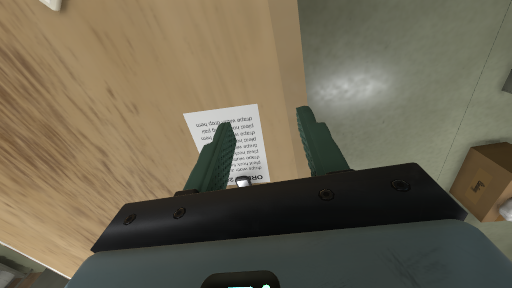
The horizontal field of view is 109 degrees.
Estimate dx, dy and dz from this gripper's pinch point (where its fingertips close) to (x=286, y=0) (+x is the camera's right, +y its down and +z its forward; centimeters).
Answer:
(3.6, -18.6, 10.9)

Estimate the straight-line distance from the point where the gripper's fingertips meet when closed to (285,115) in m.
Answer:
0.220

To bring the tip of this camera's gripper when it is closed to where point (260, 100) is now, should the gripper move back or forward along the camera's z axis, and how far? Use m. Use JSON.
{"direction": "forward", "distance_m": 0.195}

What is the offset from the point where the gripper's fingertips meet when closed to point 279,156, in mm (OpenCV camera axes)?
(46, 44, 269)

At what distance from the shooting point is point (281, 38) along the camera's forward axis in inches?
11.34

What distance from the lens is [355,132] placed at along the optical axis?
4.409 feet

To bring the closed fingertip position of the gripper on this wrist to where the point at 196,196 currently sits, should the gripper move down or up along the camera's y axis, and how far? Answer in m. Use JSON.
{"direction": "down", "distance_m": 0.035}

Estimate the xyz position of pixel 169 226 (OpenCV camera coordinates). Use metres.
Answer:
(-0.029, 0.028, 0.062)

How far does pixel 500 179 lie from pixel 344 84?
1.204 meters

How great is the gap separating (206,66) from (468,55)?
1502 mm

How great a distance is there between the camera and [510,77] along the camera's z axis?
1.076 m

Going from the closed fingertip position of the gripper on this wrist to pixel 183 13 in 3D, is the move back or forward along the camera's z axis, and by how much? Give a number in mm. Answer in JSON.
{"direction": "forward", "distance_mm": 123}

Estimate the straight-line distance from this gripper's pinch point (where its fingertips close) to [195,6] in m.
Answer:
0.238

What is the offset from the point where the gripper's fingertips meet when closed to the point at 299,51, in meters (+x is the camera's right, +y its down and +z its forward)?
(0.063, -0.133, 0.145)

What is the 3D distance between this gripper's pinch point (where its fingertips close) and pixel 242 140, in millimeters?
251

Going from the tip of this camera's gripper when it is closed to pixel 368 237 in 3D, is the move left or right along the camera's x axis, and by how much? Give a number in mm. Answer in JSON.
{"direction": "right", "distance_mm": 20}

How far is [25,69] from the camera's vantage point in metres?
0.333

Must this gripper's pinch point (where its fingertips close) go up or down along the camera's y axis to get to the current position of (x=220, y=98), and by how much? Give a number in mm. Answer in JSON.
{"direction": "up", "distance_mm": 70}

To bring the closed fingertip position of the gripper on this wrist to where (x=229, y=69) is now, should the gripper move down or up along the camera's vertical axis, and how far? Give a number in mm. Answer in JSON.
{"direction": "up", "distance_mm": 112}

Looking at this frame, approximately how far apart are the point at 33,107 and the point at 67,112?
0.066 metres
